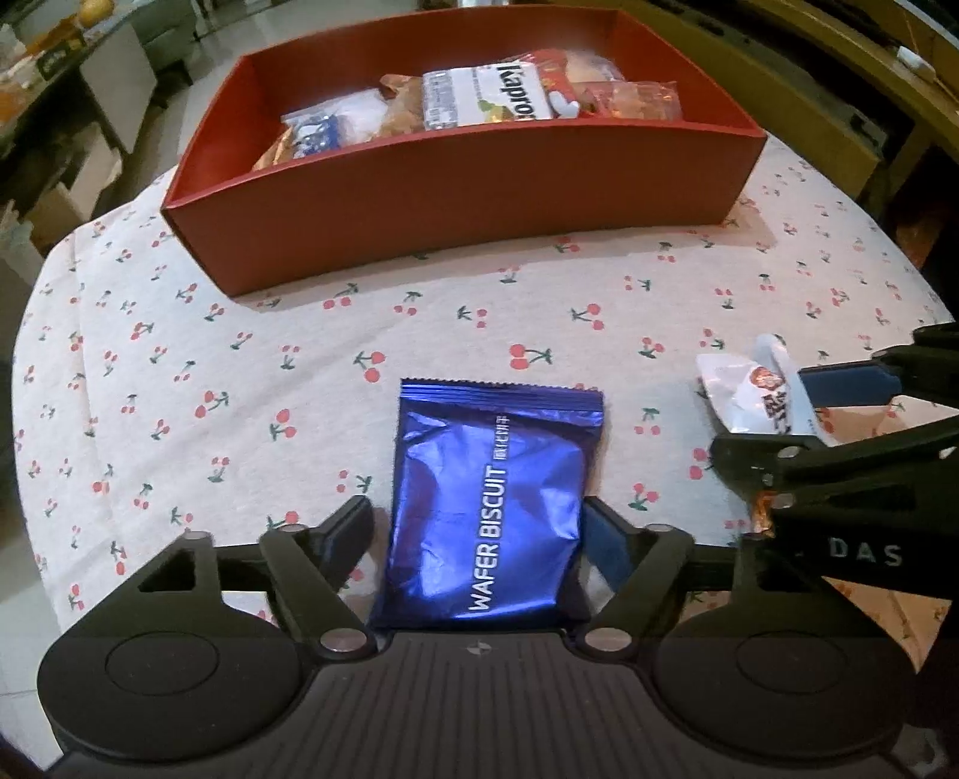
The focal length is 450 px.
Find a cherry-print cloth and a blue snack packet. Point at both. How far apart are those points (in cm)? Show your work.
Cherry-print cloth: at (171, 407), depth ≈ 17.9 cm
Blue snack packet: at (491, 469), depth ≈ 14.9 cm
Gap in the image plane ≈ 15.3 cm
Depth gap = 17.9 - 14.9 = 3.0 cm
Distance = √(gap in the image plane² + depth gap²) = √(15.3² + 3.0²) = 15.6 cm
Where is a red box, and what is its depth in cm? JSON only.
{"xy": [381, 198], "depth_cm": 17.1}
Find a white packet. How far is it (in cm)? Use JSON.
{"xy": [760, 393], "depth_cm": 15.7}
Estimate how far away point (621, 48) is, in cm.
24.3
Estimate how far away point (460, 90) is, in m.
0.176
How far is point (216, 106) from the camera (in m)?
0.178
